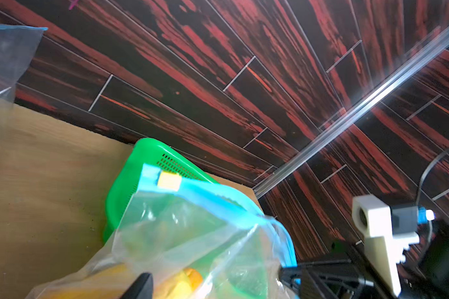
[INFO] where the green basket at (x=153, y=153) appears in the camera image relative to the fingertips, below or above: above
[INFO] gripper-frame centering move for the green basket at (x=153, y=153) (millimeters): left by 156 and down by 122
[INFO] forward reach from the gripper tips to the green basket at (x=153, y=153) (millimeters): 382
